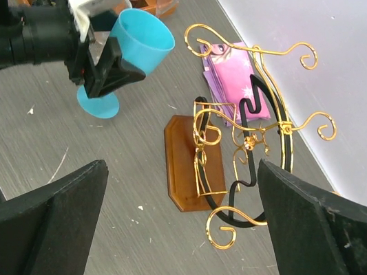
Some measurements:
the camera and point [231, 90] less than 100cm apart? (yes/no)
Yes.
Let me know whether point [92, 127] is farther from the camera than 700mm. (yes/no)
No.
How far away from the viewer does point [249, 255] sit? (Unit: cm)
About 60.5cm.
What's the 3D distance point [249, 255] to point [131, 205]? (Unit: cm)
About 29.1cm.
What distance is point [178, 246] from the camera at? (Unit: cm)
About 54.7cm.
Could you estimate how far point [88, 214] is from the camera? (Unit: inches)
About 4.9in.
